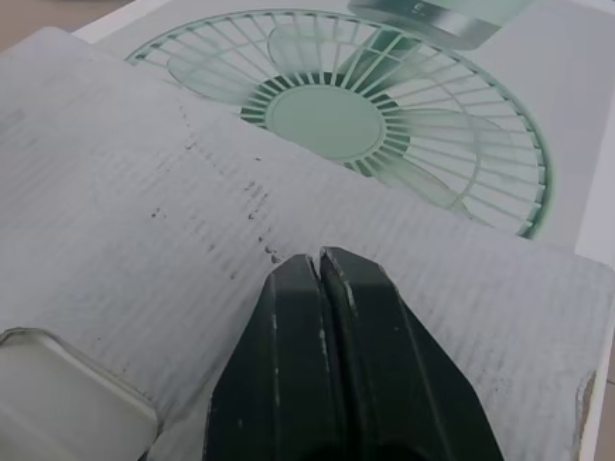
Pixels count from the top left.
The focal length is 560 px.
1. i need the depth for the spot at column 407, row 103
14.7 centimeters.
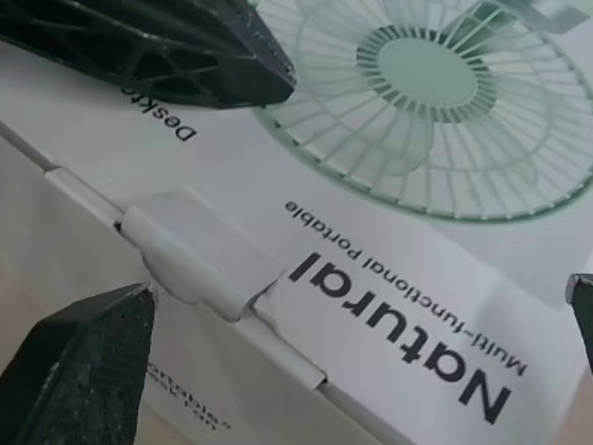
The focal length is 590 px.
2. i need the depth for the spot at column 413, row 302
12.1 centimeters.
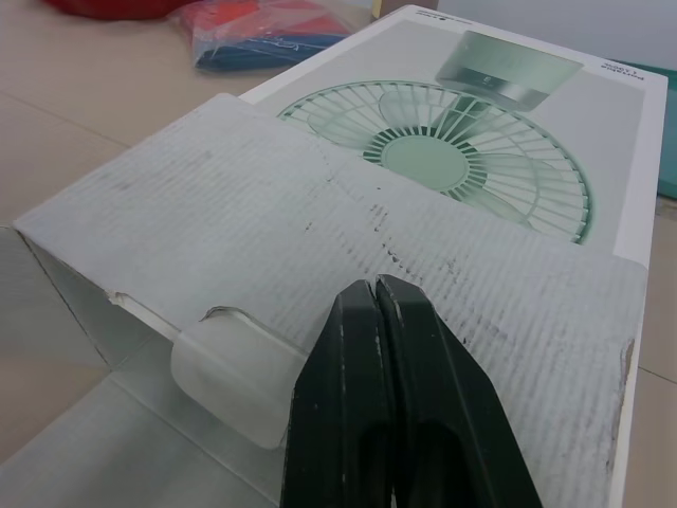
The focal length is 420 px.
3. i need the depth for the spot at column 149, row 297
9.8 centimeters.
